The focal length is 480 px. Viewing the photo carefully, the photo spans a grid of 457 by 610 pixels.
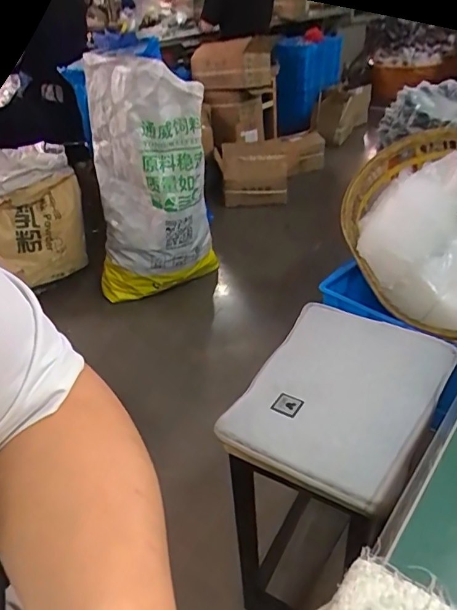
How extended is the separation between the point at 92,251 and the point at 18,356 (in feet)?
6.729

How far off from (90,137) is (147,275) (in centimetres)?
52.8

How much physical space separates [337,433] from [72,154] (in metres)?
1.949

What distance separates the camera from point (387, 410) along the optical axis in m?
0.678

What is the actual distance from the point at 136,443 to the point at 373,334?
60.0cm

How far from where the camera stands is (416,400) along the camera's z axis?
67.9 cm

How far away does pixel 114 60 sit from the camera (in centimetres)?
145.2

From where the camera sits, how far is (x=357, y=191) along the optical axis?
1.303 metres

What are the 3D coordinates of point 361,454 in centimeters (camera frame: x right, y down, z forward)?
(17.0, 19.1, 62.1)

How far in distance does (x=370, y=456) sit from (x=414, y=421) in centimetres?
8.4

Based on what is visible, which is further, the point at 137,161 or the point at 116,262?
the point at 116,262

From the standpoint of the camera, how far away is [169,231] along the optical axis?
5.332 feet

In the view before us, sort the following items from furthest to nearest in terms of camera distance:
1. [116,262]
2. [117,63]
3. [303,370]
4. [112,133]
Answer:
[116,262] → [112,133] → [117,63] → [303,370]

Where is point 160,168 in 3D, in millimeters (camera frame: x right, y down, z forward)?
(-217, -434, 1544)

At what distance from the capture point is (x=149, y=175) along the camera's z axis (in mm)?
1565

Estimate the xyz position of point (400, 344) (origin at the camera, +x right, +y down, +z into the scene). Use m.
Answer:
(0.280, 0.064, 0.792)

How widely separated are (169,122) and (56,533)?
1434 millimetres

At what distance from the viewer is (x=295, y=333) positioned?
806mm

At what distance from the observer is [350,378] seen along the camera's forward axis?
28.90 inches

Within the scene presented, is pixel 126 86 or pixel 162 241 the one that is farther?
pixel 162 241

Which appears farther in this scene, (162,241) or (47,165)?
(47,165)

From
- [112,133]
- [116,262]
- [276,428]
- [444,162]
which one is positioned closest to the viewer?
[276,428]

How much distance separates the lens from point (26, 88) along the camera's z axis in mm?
2250
